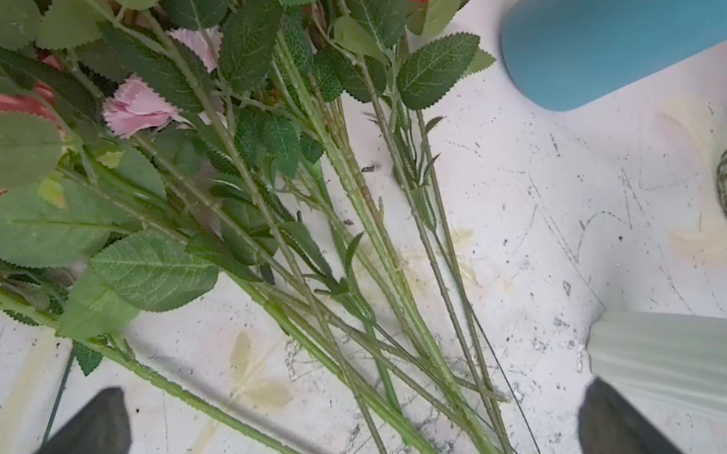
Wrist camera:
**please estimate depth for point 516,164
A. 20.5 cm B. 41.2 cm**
B

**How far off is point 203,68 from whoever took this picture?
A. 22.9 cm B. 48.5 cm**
A

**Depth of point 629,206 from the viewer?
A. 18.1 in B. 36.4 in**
A

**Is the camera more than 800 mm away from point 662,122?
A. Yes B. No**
B

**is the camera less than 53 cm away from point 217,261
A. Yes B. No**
A

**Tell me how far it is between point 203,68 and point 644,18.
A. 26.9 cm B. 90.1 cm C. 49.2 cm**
A

